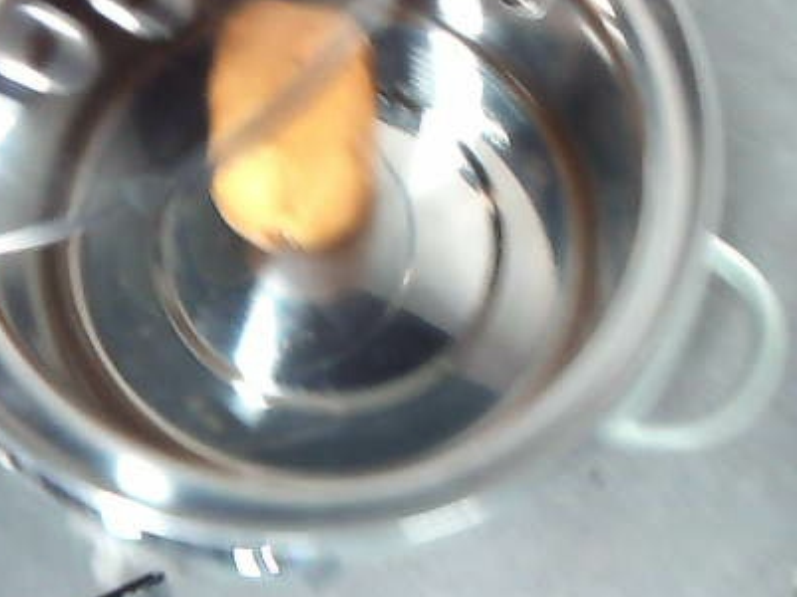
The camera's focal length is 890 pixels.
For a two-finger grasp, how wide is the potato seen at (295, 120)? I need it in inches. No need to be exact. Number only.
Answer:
2
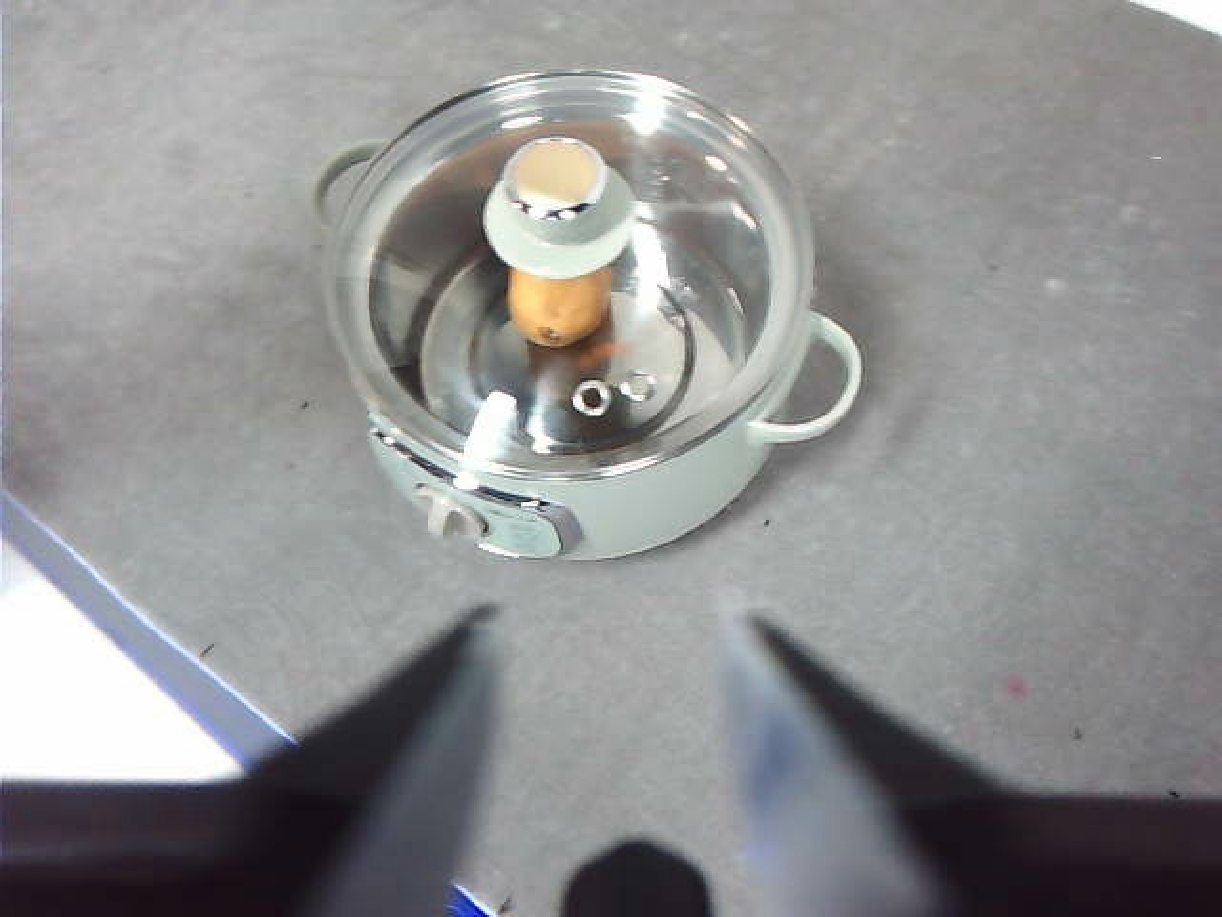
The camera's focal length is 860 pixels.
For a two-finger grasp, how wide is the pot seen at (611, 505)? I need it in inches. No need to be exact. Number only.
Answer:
9
